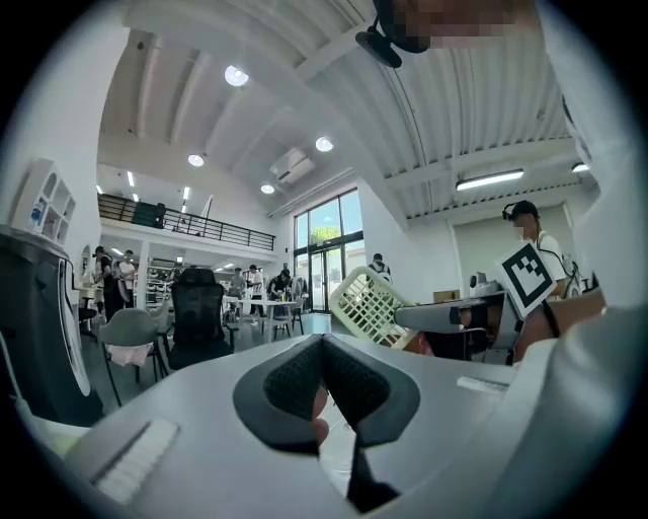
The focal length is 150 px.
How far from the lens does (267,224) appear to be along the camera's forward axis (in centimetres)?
696.5

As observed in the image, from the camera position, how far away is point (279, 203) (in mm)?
6780

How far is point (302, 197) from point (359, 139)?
4.540 meters

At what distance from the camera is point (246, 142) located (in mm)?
4003

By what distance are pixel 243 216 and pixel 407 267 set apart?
6407mm

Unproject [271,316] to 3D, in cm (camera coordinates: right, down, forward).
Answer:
(-74.7, 85.9, 209.9)

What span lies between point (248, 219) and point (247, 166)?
2.207 meters

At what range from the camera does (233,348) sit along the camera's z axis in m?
1.090

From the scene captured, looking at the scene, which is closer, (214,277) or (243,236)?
(214,277)

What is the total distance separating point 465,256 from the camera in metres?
2.715

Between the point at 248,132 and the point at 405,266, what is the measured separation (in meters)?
5.993

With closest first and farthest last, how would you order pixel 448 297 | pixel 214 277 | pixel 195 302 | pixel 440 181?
pixel 195 302 < pixel 214 277 < pixel 440 181 < pixel 448 297

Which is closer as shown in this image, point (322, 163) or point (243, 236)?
point (322, 163)

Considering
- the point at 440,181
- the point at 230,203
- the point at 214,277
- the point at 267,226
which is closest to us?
the point at 214,277

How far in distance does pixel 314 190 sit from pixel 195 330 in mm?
5325

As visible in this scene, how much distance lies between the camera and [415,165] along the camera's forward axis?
1.792 metres

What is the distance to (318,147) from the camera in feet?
12.037

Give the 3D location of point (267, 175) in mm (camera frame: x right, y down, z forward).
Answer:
(-2254, -3388, 5628)

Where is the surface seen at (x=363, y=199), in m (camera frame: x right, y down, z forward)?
(1.270, -1.825, 4.446)

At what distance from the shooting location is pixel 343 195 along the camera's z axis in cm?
528.1

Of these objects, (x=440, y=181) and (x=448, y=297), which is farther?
(x=448, y=297)

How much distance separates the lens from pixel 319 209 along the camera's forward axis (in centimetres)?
596.5

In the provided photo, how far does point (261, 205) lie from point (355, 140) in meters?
6.396
